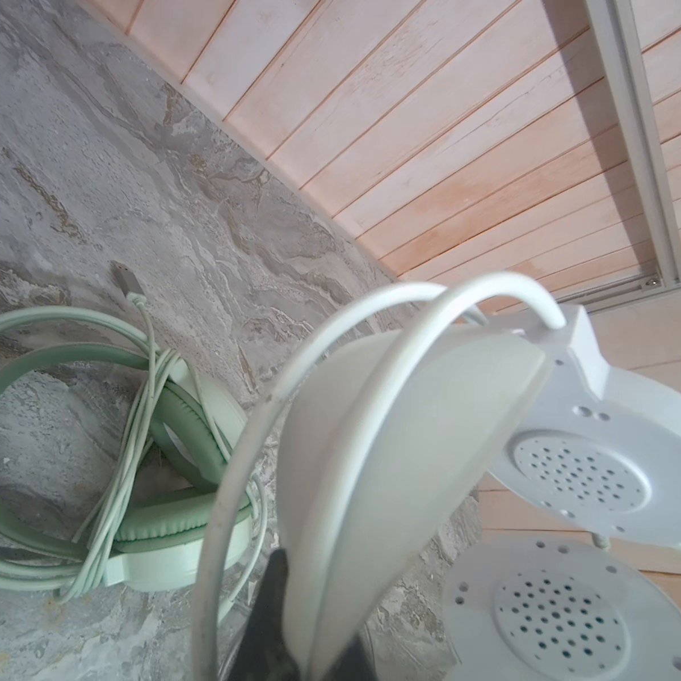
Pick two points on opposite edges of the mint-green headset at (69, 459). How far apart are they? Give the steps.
Physical size ≈ 18.7 cm
Edge pixels: (58, 307), (79, 593)
Apparent size = √((79 - 58)² + (593 - 307)²) = 287 px
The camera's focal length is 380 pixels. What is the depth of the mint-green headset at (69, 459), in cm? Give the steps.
Distance = focal length · physical size / apparent size = 380 · 18.7 / 287 = 24.8 cm
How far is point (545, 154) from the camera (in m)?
0.539
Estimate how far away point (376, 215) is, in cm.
65.1
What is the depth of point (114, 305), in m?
0.343
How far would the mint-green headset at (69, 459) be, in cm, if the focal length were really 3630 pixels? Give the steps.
Distance = focal length · physical size / apparent size = 3630 · 18.7 / 287 = 236.5 cm
